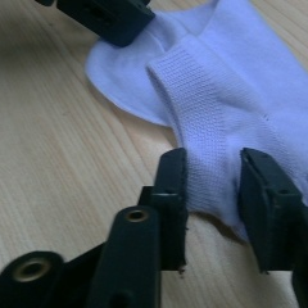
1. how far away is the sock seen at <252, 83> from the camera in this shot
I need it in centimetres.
10.2 centimetres.
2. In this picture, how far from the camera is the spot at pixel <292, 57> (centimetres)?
11.3 centimetres.
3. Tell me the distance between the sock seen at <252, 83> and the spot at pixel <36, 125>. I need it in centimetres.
9.9 centimetres.
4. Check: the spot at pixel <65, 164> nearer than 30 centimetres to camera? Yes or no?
Yes.
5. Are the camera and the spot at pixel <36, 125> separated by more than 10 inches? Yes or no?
No.
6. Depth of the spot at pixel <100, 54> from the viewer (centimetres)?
14.0 centimetres.
